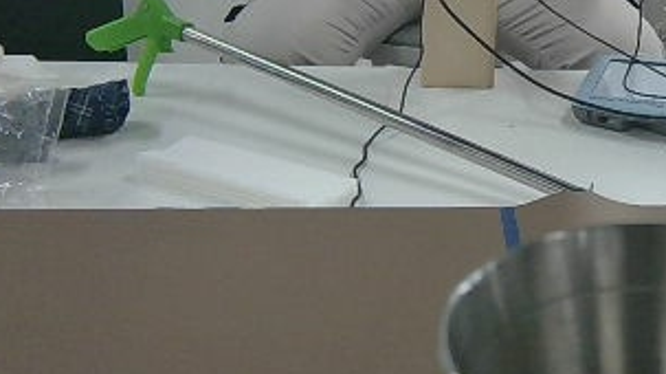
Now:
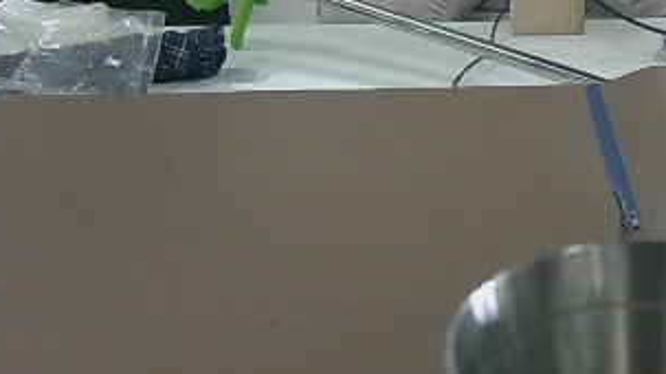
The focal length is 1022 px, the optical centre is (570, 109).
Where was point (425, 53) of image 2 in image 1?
[335, 114]
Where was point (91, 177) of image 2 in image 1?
[6, 330]
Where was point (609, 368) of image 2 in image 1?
moved
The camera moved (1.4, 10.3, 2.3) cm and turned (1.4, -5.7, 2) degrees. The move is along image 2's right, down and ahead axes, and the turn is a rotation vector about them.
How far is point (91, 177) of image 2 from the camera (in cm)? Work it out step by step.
In image 1: (6, 330)
Lens distortion: small
Without the rotation = (6, 330) rotated by (-1.4, 5.7, -2) degrees = (137, 362)
Shift in y = 362 - 177 = 185 px
Pixels from centre = 362 - 109 = 253 px
Depth = (focal length · move down - pixels from centre · move ahead) / shift = (1022 · 10.3 - 253 · 2.3) / 185 = (10526.6 - 581.9) / 185 = 9944.7 / 185 = 53.8 cm
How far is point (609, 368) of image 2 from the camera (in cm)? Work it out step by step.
In image 1: it moved, so can't triangulate
Estimated depth ≈ 22.0 cm
